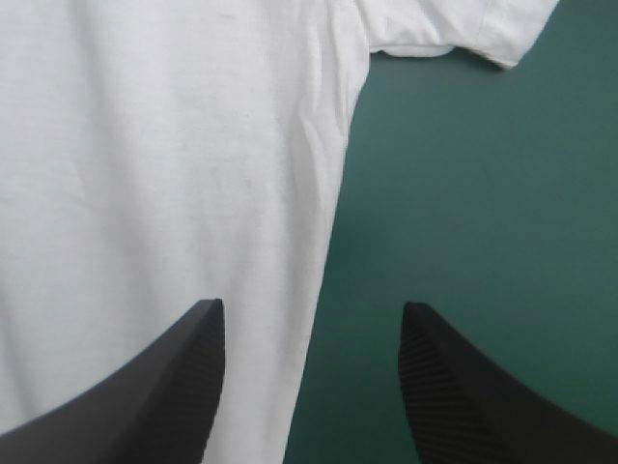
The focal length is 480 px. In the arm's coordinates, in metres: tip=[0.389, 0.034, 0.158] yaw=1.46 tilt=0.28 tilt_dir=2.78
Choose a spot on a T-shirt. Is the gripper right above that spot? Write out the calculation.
T-shirt: at (175, 132)
Going straight down, the gripper lands at: (297, 270)
Gap right in the image ≈ -0.048 m
Gap up in the image ≈ 0.055 m
Image right, in the arm's axes = (cos(yaw), sin(yaw)) = (cos(1.46), sin(1.46)) = (0.111, 0.994)
Image up, in the arm's axes = (-sin(yaw), cos(yaw)) = (-0.994, 0.111)
Move = gap right × image right + gap up × image up = -0.048 × (0.111, 0.994) + 0.055 × (-0.994, 0.111) = (-0.060, -0.042) m
Target = tip + move = (0.389, 0.034) + (-0.060, -0.042) = (0.329, -0.008) m
Distance to move = √((-0.060)² + (-0.042)²) = 0.073 m
Lined up (within 0.02 m)? 0.073 ≥ 0.02, so no
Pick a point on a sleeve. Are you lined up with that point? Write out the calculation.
Sleeve: at (498, 29)
Going straight down, the gripper lands at: (297, 270)
Gap right in the image ≈ 0.081 m
Gap up in the image ≈ 0.101 m
Image right, in the arm's axes = (cos(yaw), sin(yaw)) = (cos(1.46), sin(1.46)) = (0.111, 0.994)
Image up, in the arm's axes = (-sin(yaw), cos(yaw)) = (-0.994, 0.111)
Move = gap right × image right + gap up × image up = 0.081 × (0.111, 0.994) + 0.101 × (-0.994, 0.111) = (-0.091, 0.092) m
Target = tip + move = (0.389, 0.034) + (-0.091, 0.092) = (0.298, 0.126) m
Distance to move = √((-0.091)² + 0.092²) = 0.129 m
Lined up (within 0.02 m)? 0.129 ≥ 0.02, so no
